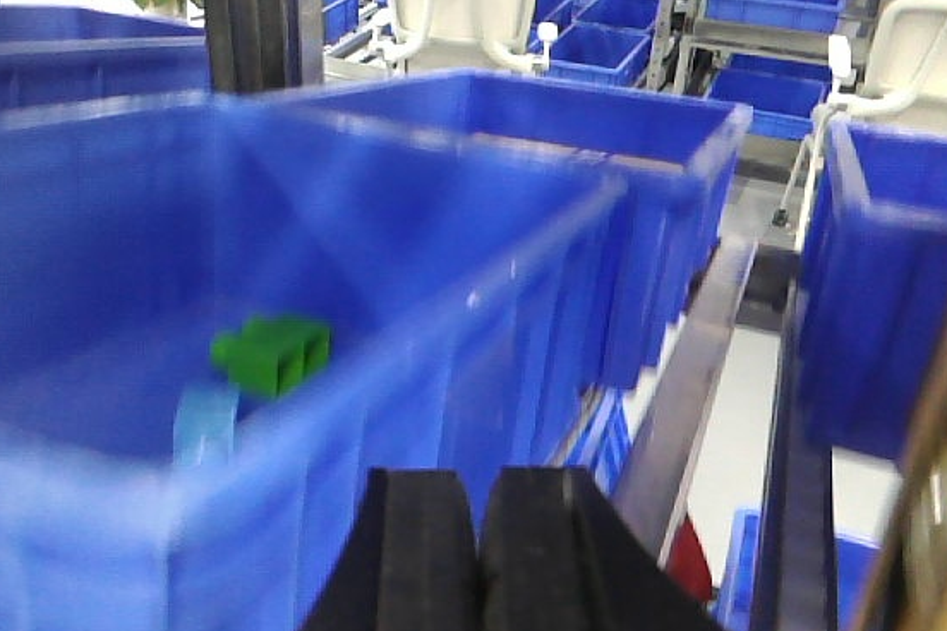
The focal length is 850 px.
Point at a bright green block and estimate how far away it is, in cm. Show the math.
Pixel: (271, 354)
Edges: (211, 357), (328, 357)
Apparent size = 328 − 211 = 117 px
Actual size ≈ 7.7 cm
Depth = focal length × actual size ÷ apparent size = 850 × 7.7 ÷ 117 = 55.9 cm
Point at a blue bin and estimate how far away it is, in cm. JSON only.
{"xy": [865, 300], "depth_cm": 53.8}
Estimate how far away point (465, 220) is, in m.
0.571
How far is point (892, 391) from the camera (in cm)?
54.9
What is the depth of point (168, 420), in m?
0.505
